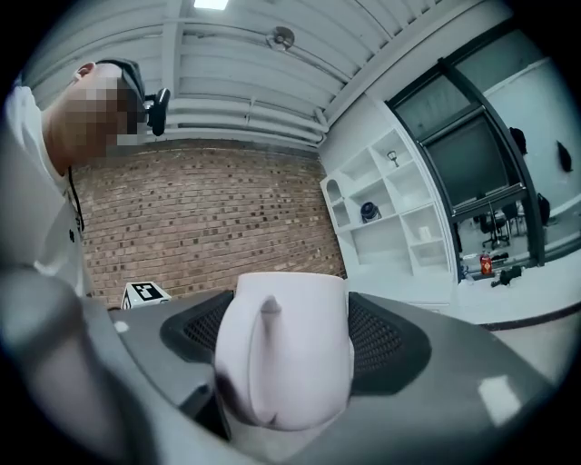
Point (x=366, y=213) or point (x=327, y=201), farther from camera? Answer in a sentence.
Between point (x=366, y=213) and point (x=327, y=201), the one lying at greater depth is point (x=327, y=201).
I want to know how far point (x=413, y=271) is from the camera. Report lengths in feet. A rough figure will do. Answer in a sentence.
The distance from the camera to point (x=413, y=271) is 3 ft.
I need to know: is point (x=269, y=113) over 2 ft from the camera?
Yes.
Does point (x=379, y=202) sit beyond the 1.7 ft mark from the camera?
Yes.
